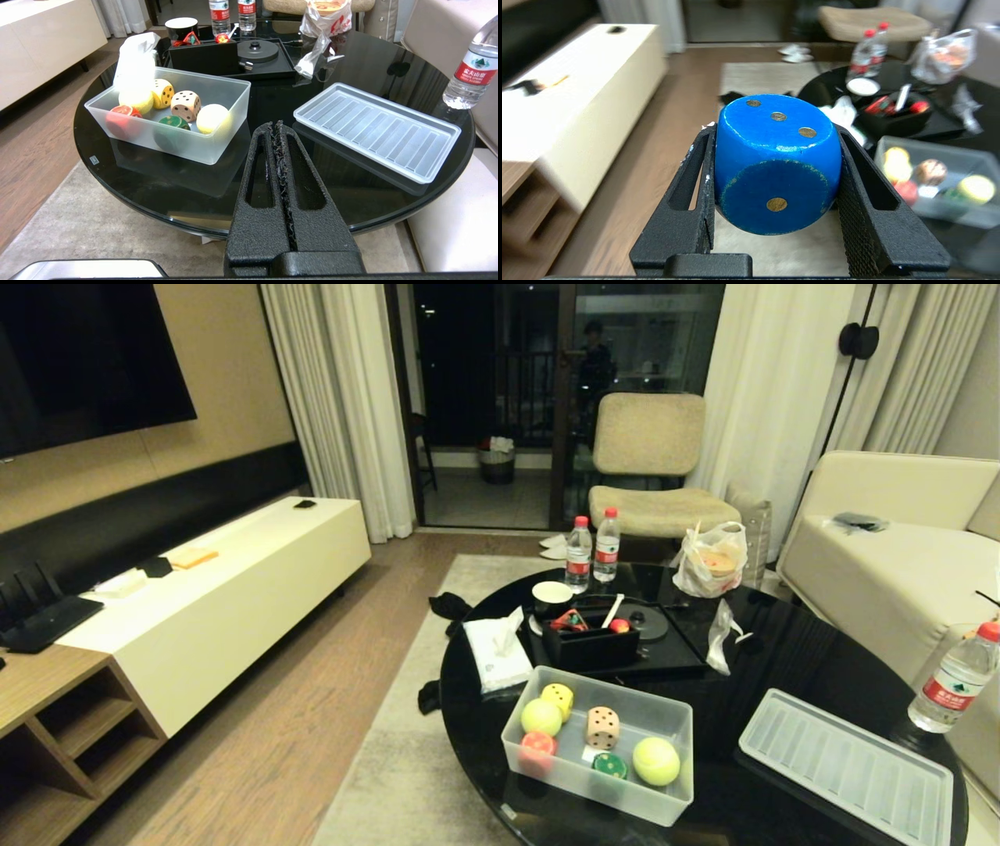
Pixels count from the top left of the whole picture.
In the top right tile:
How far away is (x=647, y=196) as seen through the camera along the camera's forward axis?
115.0 centimetres

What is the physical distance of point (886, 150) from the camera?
67.4 centimetres

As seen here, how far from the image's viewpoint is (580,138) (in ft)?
3.073

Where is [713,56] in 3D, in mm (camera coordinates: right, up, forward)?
(-306, 729, 2192)

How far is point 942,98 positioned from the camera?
37.50 inches

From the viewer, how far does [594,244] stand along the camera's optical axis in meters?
0.984

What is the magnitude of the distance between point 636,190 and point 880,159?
1.013 metres

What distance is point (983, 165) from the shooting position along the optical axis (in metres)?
0.621

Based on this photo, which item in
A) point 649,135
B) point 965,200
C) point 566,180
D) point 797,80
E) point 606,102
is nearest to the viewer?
point 965,200

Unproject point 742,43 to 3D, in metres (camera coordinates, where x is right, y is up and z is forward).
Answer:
(-0.055, 0.922, 2.399)

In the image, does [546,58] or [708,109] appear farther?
[708,109]

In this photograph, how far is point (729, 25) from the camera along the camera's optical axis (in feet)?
7.753

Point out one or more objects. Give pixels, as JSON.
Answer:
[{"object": "blue die", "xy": [776, 163]}]

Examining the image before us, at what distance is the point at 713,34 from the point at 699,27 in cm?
14.7

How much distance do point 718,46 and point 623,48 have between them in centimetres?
117.5

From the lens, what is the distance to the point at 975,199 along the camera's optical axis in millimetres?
573

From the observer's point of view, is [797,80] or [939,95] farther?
[797,80]

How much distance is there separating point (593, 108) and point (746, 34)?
5.795ft
